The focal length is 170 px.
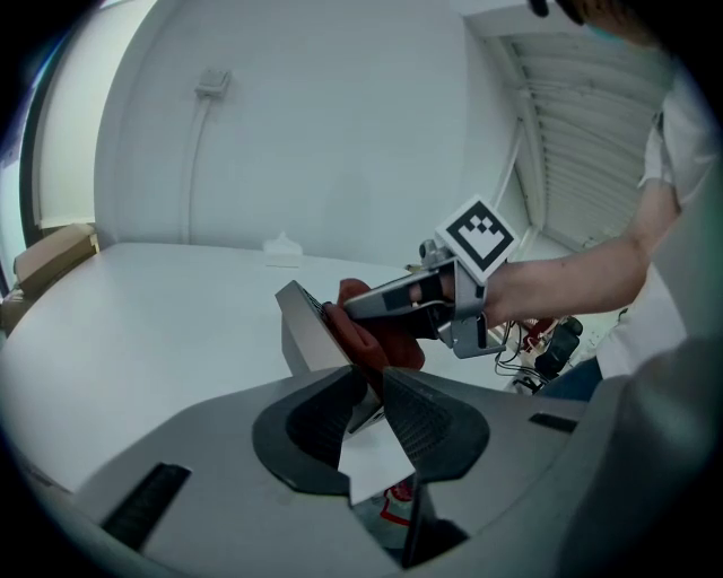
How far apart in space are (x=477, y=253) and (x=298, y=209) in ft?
1.924

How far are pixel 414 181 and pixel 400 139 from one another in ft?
0.672

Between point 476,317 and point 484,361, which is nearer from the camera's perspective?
point 476,317

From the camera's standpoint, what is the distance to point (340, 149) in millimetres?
503

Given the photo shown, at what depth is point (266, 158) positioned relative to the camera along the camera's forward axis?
41.1cm

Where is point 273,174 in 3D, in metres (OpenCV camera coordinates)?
(-0.289, -0.360, 0.449)

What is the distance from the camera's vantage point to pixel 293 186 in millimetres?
500

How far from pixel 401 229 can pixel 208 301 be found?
2.732 ft

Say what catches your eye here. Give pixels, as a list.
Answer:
- cloth [379, 346]

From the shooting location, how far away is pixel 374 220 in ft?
2.414

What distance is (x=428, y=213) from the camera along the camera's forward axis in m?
0.885

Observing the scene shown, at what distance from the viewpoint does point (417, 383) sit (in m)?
0.072

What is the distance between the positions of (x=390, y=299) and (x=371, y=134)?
2.242ft

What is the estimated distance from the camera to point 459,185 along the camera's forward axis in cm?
89.3

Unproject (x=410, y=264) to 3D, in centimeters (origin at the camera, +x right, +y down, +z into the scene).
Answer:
(28.8, -13.9, 104.1)

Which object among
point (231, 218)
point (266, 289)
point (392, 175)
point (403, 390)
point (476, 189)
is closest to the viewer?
point (403, 390)

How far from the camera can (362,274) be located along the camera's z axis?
0.580 meters

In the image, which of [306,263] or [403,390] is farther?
[306,263]
